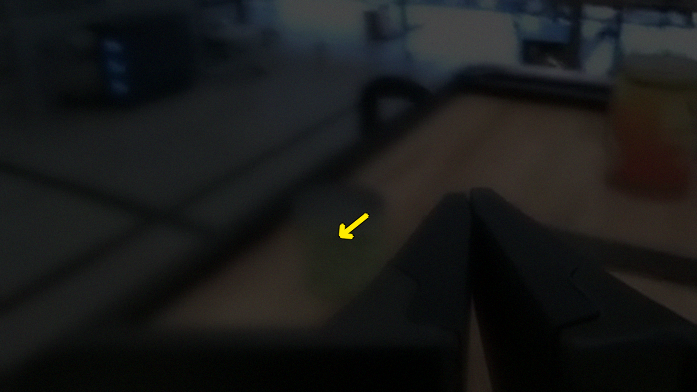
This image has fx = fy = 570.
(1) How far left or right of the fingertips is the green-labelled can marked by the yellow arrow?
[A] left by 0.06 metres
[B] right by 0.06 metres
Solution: [A] left by 0.06 metres
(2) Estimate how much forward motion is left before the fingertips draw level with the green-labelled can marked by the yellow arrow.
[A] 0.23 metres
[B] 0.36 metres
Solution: [A] 0.23 metres
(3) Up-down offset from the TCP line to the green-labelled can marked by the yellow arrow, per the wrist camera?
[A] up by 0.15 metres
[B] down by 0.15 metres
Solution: [B] down by 0.15 metres
